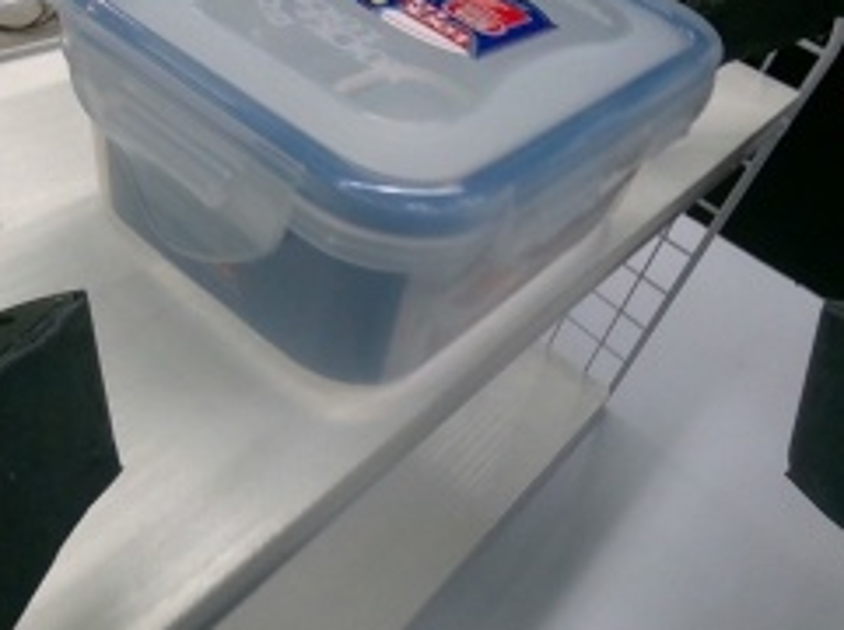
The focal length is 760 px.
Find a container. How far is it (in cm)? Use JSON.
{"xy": [386, 96], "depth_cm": 12.4}
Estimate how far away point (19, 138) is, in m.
0.176
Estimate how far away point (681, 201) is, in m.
0.219
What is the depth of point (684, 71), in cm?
15.4
